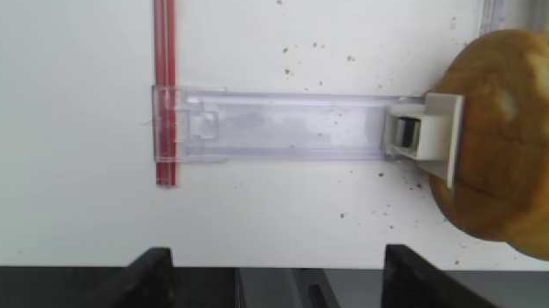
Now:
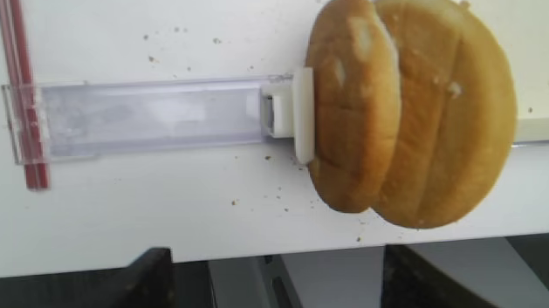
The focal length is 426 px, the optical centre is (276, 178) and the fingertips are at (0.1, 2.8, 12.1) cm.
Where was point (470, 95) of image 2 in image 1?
out of view
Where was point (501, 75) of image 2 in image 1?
out of view
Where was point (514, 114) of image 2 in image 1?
out of view
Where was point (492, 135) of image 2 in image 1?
out of view
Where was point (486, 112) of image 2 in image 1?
out of view
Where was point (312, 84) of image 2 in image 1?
[461, 111]
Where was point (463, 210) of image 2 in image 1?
out of view
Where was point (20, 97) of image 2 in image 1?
[165, 97]
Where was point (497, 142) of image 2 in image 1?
out of view
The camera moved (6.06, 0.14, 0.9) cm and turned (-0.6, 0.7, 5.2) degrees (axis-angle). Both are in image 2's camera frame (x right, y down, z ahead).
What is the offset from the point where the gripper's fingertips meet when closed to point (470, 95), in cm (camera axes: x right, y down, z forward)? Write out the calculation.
In image 1: out of view, so can't triangulate
Depth by eye ≈ 14.3 cm
Right of the camera = (x − centre x) × depth ÷ focal length = (470 − 276) × 14.3 ÷ 426 = 6.5 cm
Down from the camera = (y − centre y) × depth ÷ focal length = (95 − 178) × 14.3 ÷ 426 = -2.8 cm
From the fingertips = (right, down, depth) − fingertips = (6.5, -2.8, 14.3) − (0.1, 2.8, 12.1) = (6.4, -5.6, 2.2) cm
If I closed now, would that point be between the fingertips? no
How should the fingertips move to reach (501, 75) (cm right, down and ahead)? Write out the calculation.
In image 1: out of view, so can't triangulate
Depth by eye ≈ 13.9 cm
Right of the camera = (x − centre x) × depth ÷ focal length = (501 − 276) × 13.9 ÷ 426 = 7.3 cm
Down from the camera = (y − centre y) × depth ÷ focal length = (75 − 178) × 13.9 ÷ 426 = -3.4 cm
From the fingertips = (right, down, depth) − fingertips = (7.3, -3.4, 13.9) − (0.1, 2.8, 12.1) = (7.2, -6.2, 1.8) cm
If I closed now, would that point be between the fingertips? no
